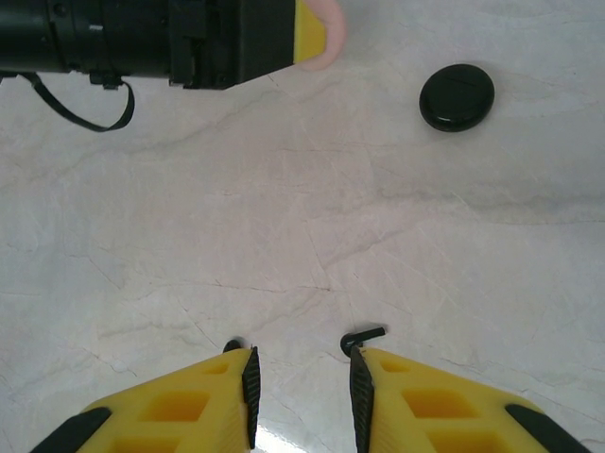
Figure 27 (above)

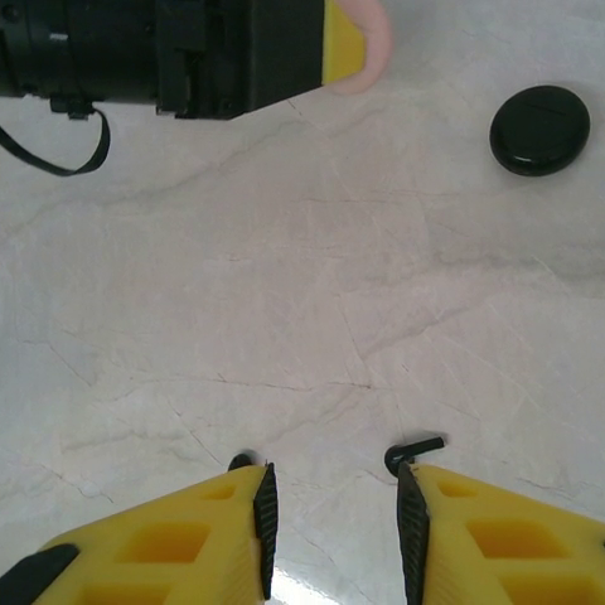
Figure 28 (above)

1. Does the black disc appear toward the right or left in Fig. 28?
right
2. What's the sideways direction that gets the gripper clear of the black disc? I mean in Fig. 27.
left
